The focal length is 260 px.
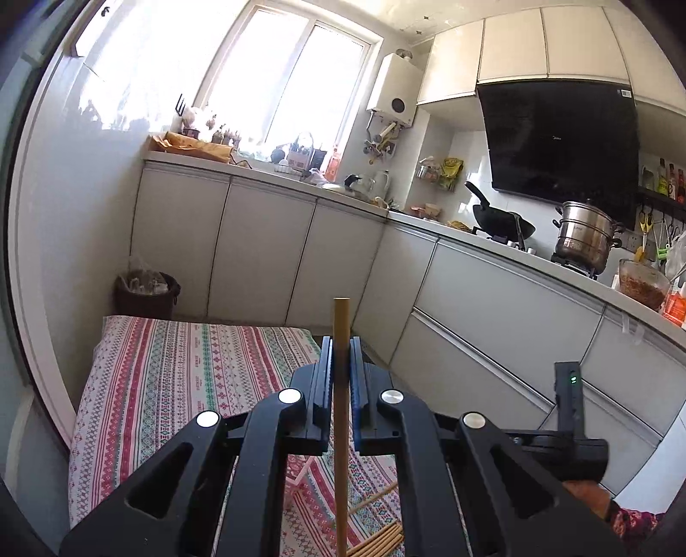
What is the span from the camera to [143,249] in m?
0.888

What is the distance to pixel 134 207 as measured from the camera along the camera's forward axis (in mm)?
807

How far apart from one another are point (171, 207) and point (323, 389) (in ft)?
3.695

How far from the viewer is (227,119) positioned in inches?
54.22

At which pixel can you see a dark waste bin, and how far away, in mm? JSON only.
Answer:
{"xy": [145, 296], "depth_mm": 732}

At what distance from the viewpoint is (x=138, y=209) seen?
821 millimetres

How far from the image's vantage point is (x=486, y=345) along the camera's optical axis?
0.802m

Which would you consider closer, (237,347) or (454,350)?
(237,347)

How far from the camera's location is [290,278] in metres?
1.257

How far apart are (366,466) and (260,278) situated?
97.1 cm

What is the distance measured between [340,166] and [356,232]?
673 millimetres

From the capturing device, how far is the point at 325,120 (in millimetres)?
1666

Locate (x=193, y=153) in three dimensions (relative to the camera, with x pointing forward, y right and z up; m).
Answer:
(0.851, -0.607, 0.511)

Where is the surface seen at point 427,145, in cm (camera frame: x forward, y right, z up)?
(159.9, 58.0, 93.5)

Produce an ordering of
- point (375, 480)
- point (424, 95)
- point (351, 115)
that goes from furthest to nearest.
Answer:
point (351, 115)
point (424, 95)
point (375, 480)

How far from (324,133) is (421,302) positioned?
1378 millimetres

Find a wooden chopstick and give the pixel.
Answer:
[341,411]

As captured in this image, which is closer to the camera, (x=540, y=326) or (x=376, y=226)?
(x=540, y=326)

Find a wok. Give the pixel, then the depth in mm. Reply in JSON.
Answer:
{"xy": [501, 221], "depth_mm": 966}

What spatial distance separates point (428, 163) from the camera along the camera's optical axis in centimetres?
154.8
